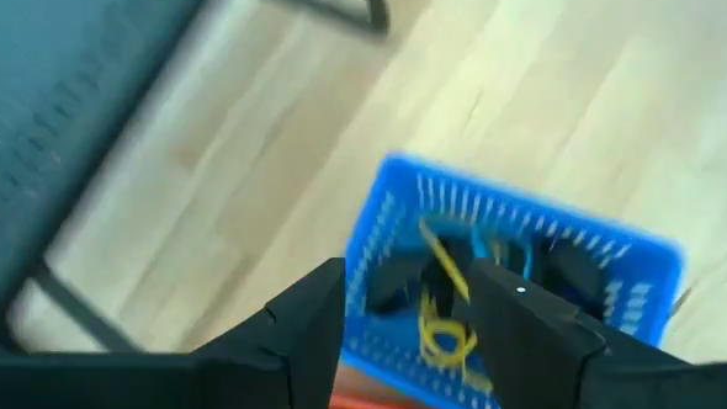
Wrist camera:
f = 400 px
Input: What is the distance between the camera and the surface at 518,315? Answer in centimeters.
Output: Around 7.7 centimeters.
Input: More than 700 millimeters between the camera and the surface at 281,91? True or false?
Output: False.
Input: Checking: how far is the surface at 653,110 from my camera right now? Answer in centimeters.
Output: The depth is 25.1 centimeters.
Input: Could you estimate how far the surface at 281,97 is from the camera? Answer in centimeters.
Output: Somewhere near 31.9 centimeters.
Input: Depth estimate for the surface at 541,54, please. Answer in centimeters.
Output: Roughly 27.7 centimeters.
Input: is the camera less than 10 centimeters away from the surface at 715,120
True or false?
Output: False.
